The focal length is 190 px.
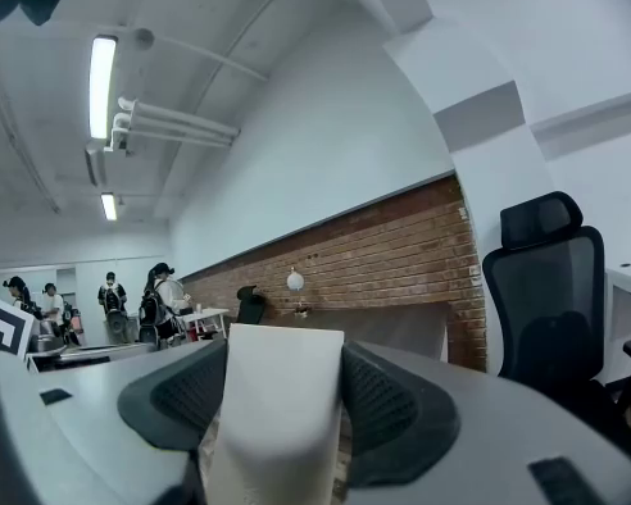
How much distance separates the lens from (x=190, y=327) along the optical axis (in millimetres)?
2254

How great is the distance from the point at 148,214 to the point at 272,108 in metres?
4.53

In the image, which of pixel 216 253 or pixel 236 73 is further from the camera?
pixel 216 253

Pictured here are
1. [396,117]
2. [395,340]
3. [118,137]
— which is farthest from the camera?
[118,137]

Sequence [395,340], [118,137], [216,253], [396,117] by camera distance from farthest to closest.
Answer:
[216,253] → [118,137] → [396,117] → [395,340]

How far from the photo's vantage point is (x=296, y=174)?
58.17 inches

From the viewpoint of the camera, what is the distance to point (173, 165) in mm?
2492

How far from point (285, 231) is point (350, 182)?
26.73 inches

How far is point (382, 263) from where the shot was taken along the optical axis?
1273 millimetres

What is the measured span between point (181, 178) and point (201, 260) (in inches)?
64.88

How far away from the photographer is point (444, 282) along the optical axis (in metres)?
1.05

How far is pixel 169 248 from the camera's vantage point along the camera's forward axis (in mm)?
4315

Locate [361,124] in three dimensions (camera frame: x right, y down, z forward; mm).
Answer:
(311, -807, 1111)

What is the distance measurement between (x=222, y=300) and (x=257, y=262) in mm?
1275

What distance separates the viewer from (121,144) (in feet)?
4.47

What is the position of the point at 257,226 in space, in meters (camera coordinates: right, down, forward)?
(-0.576, -0.264, 1.849)

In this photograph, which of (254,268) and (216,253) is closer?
(254,268)

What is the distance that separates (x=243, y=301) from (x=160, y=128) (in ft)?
7.41

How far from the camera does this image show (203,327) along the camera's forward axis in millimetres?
2240

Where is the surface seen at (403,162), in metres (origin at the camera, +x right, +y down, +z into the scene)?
(0.499, -0.496, 1.001)

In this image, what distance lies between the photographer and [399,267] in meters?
1.21

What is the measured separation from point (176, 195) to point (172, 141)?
5.571ft

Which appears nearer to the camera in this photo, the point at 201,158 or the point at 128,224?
the point at 201,158
